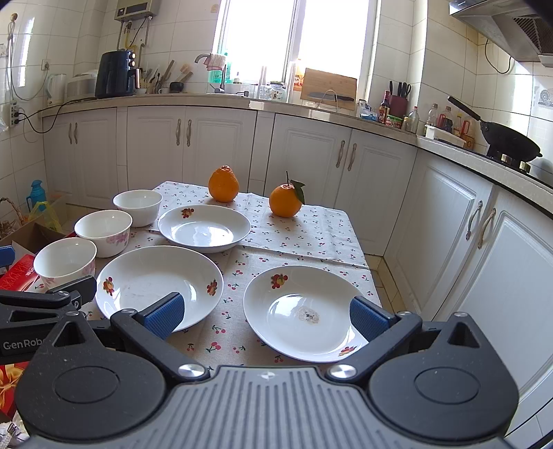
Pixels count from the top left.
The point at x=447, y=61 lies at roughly 1.02 m from the camera.
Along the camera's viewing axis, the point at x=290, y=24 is 1.33 m out.
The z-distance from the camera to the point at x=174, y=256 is 0.39 m.
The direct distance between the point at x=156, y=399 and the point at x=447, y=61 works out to 1.86 m.
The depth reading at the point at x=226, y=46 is 1.43 m.
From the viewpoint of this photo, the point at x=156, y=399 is 0.04 m away.
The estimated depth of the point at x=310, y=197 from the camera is 1.32 m.
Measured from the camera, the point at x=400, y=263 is 1.20 m away.
